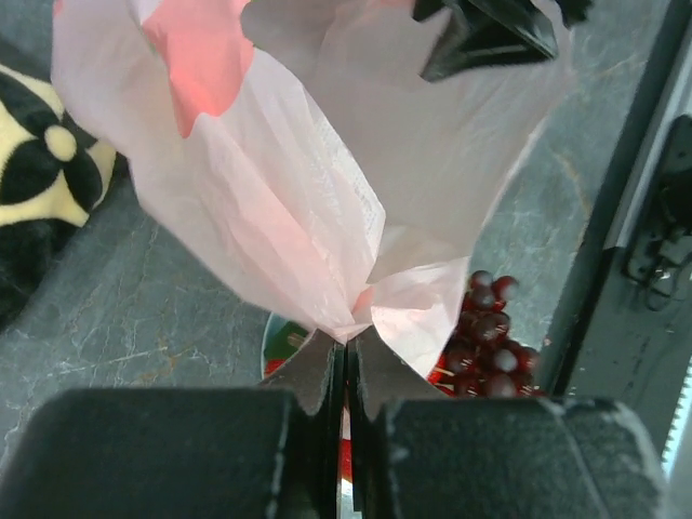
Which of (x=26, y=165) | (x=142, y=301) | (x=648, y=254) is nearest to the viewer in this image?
(x=26, y=165)

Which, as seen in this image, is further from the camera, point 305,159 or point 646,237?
point 646,237

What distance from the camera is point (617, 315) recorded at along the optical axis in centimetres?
41.8

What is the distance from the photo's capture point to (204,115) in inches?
5.19

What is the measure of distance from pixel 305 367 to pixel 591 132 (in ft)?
1.548

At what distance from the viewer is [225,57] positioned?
137mm

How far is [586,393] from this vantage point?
40.1cm

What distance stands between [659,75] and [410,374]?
1.853ft

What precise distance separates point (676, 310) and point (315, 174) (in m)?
0.453

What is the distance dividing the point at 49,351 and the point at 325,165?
0.326 meters

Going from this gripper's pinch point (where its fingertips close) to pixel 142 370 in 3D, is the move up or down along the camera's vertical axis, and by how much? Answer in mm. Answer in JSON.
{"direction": "down", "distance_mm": 71}

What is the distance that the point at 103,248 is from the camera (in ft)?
1.168

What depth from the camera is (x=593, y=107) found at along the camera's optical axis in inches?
17.79

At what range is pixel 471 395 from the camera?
11.93 inches

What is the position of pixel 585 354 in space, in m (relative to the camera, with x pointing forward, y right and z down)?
(0.408, 0.226, 0.090)

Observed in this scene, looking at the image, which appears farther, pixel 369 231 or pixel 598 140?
pixel 598 140

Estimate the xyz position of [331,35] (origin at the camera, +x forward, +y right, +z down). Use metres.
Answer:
(0.397, -0.020, -0.213)

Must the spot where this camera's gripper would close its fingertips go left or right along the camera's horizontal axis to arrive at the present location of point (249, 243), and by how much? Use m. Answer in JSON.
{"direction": "left", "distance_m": 0.031}

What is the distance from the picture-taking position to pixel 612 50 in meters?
0.467

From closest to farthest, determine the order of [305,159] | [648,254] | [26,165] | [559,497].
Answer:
1. [559,497]
2. [305,159]
3. [26,165]
4. [648,254]

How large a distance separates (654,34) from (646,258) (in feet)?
0.878

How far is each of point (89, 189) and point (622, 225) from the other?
494mm

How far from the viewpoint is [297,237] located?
13.0 cm

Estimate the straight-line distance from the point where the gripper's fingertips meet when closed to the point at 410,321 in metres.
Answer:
0.024

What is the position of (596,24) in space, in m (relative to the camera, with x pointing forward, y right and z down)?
(0.469, 0.273, -0.265)

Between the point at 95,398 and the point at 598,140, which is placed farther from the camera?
the point at 598,140

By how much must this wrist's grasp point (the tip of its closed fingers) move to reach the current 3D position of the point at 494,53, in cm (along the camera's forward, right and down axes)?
(8.4, 8.1, -13.4)
